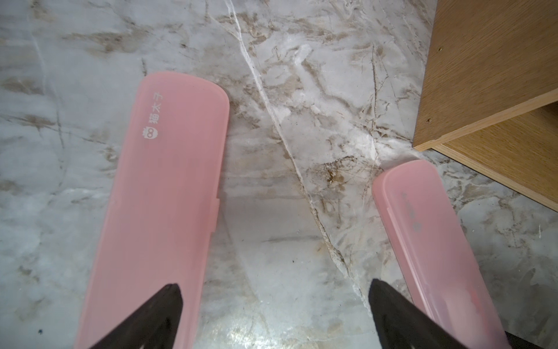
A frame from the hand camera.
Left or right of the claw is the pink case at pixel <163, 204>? left
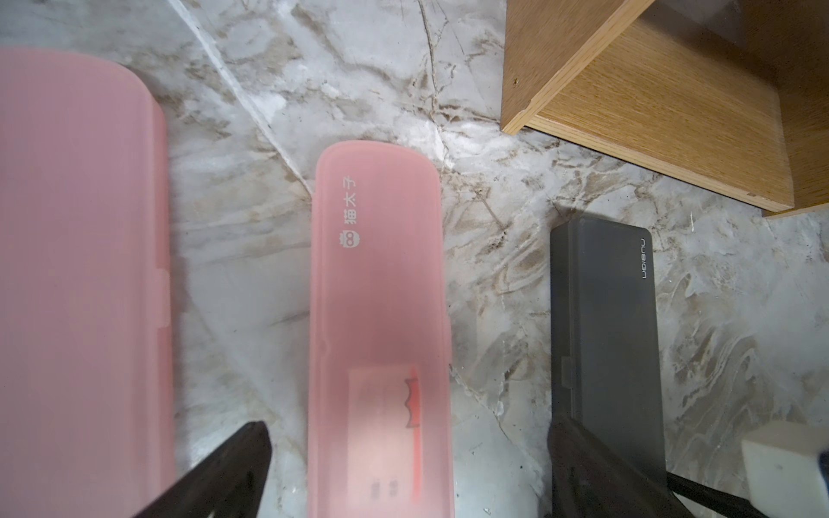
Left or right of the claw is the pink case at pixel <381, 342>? left
